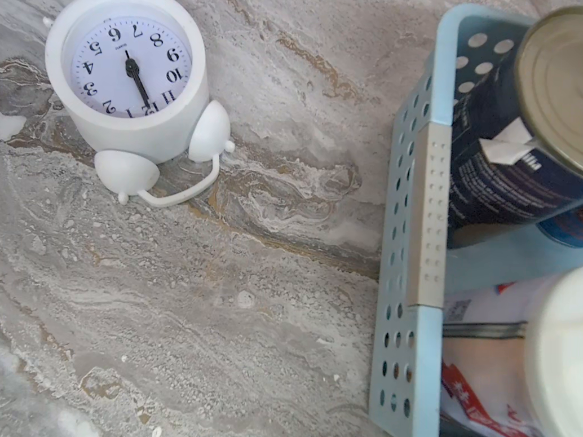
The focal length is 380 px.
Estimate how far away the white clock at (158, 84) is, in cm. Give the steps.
True span ≈ 7.8 cm
Opposite edges: (77, 127), (205, 60)
Span in the image = √((205 - 77)² + (127 - 60)²) = 144 px
Depth = focal length × true span / span in the image = 380 × 7.8 / 144 = 20.6 cm
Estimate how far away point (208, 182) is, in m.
0.236
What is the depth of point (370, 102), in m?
0.265
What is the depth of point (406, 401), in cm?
17.1
